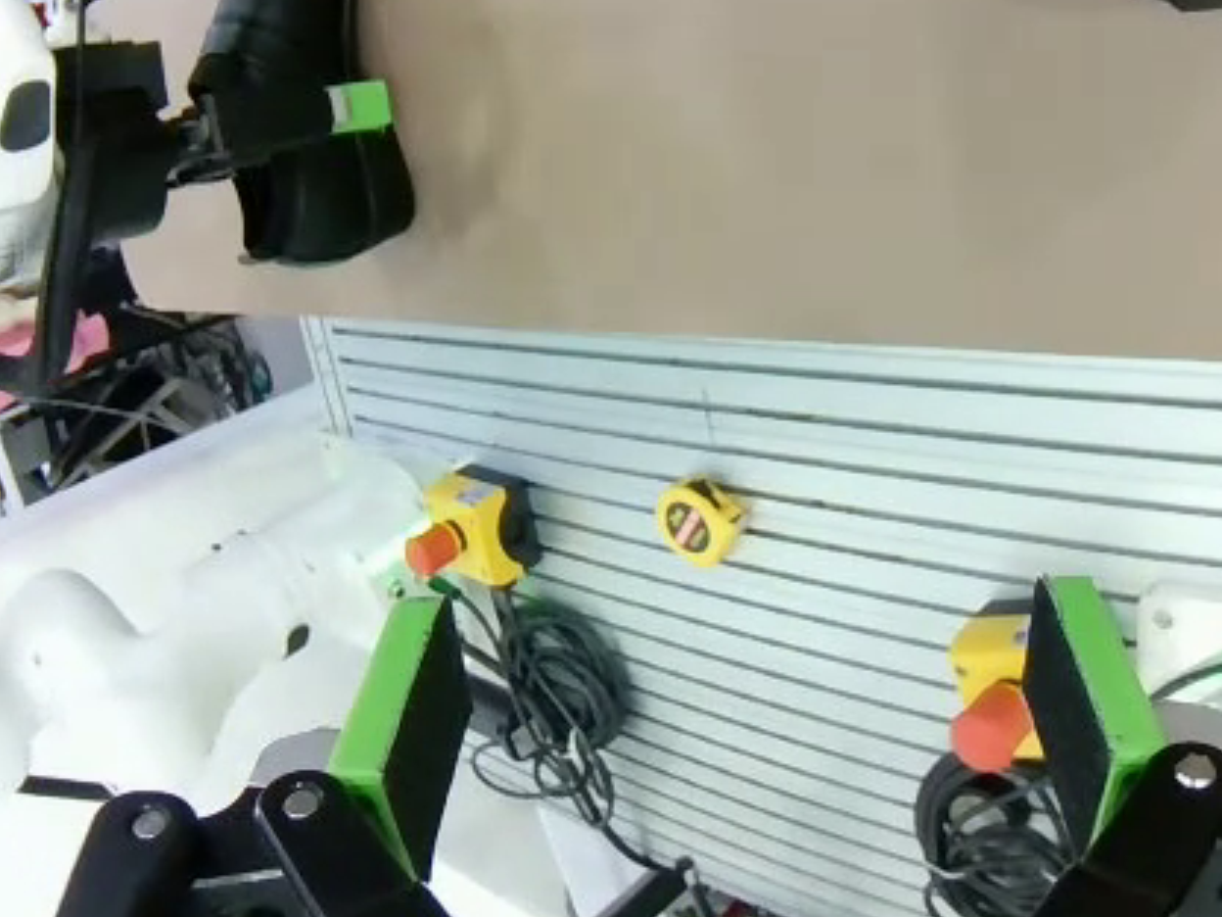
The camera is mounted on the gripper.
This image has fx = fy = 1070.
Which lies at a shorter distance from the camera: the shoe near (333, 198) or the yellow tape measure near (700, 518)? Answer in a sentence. Of the shoe near (333, 198) and the yellow tape measure near (700, 518), the camera is closer to the shoe.
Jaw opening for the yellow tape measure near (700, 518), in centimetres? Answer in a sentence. A gripper closing on the yellow tape measure near (700, 518) needs an opening of about 5.6 centimetres.
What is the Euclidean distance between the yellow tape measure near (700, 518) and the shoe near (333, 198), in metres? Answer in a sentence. The yellow tape measure near (700, 518) and the shoe near (333, 198) sit about 0.329 metres from each other.
